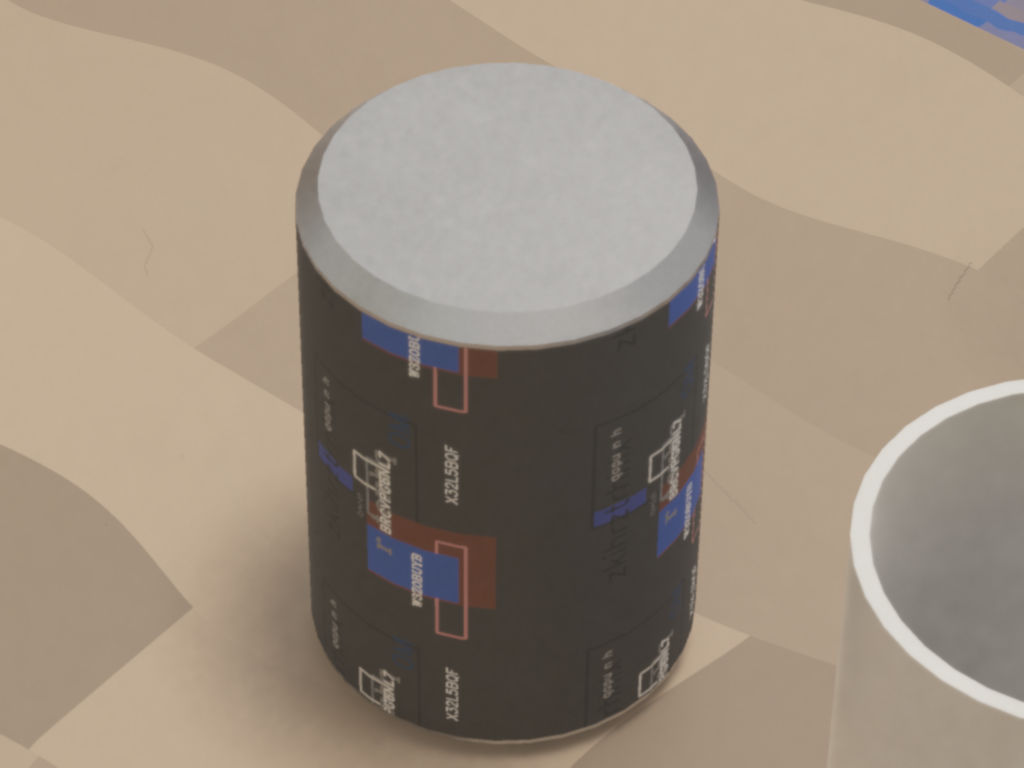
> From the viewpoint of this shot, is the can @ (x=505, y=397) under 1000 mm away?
yes
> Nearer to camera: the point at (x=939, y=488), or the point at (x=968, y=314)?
Of the two, the point at (x=939, y=488) and the point at (x=968, y=314), the one nearest the camera is the point at (x=939, y=488).
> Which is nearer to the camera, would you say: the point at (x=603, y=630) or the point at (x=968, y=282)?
Looking at the point at (x=603, y=630) and the point at (x=968, y=282), the camera sits closer to the point at (x=603, y=630).
